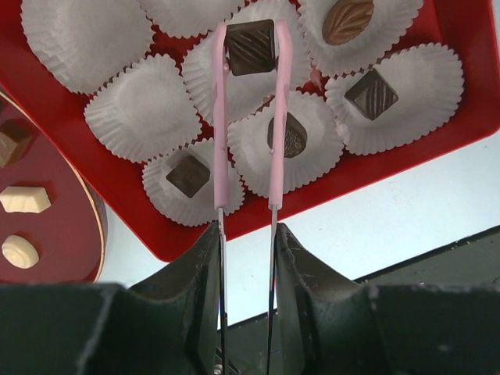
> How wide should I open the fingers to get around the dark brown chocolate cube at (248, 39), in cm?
Approximately 2.4 cm.
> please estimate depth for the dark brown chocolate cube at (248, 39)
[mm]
That's 154 mm.
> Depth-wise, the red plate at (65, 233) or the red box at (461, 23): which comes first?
the red box
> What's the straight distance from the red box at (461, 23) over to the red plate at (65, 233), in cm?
Close to 36.7 cm.
